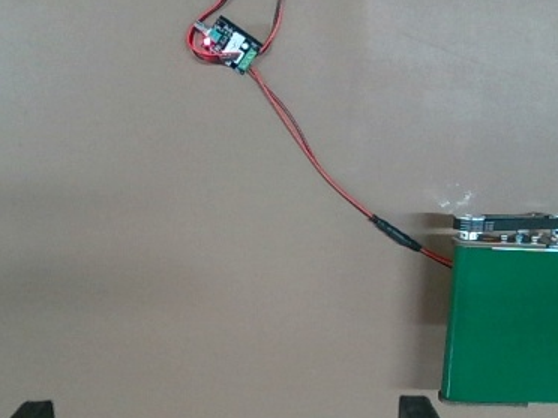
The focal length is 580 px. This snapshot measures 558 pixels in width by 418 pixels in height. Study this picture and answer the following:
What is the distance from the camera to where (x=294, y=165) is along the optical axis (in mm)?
575

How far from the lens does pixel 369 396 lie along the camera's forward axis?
62.1 centimetres

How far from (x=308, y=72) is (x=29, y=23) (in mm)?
270

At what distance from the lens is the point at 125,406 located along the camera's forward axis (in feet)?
1.999

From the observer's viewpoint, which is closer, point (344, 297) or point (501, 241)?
point (501, 241)

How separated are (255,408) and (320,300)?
0.444 feet

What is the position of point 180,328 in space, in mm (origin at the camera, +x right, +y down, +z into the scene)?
(-101, 123, 598)

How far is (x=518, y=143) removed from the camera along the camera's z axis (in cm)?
58.2

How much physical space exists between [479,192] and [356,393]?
0.245 meters

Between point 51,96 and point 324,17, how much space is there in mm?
274

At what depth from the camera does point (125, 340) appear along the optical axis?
597 millimetres

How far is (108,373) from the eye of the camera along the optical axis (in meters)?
0.602

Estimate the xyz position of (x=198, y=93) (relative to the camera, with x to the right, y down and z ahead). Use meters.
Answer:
(-0.078, -0.112, 0.559)

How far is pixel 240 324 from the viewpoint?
600 mm

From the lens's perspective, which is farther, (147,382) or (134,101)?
(147,382)

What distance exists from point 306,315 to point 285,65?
0.253 meters

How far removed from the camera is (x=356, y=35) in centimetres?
55.7

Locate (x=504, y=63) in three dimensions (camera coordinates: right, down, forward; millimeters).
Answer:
(221, -143, 568)

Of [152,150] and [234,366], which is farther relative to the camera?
[234,366]

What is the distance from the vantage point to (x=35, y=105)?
21.76 inches

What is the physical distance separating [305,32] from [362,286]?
261mm
